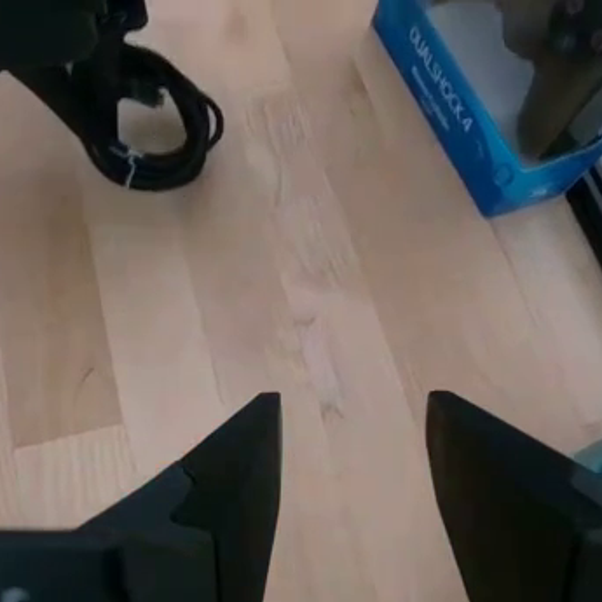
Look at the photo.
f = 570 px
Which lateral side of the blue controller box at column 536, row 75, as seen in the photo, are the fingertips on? left
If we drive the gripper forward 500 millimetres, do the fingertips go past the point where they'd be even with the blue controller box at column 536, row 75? Yes
